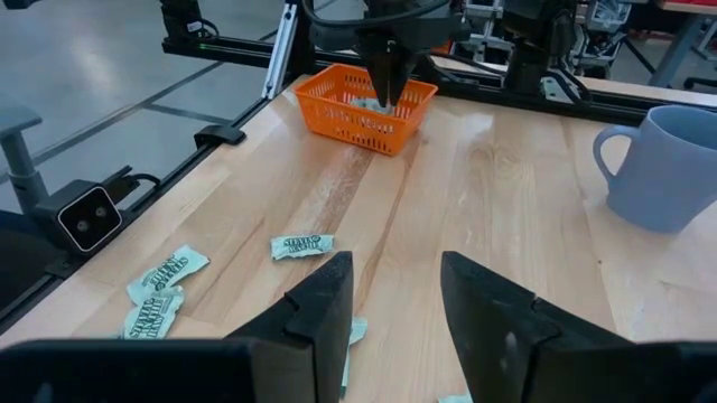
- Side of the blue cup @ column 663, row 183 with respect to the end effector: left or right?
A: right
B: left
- A
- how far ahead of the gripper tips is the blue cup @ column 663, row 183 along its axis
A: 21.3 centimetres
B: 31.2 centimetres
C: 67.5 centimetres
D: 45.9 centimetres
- A
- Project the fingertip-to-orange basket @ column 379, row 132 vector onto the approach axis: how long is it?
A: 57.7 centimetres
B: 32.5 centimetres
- B
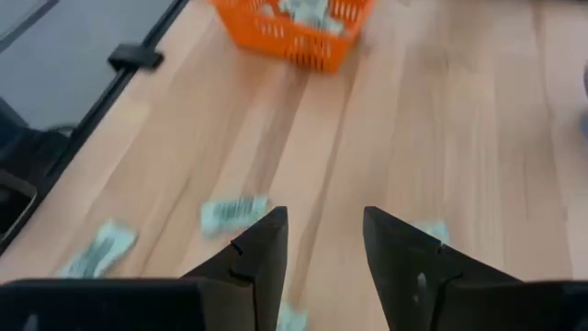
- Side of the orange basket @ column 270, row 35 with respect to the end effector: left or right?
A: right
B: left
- B
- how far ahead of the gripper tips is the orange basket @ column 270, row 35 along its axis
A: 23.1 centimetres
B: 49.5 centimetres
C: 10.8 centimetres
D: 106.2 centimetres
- A
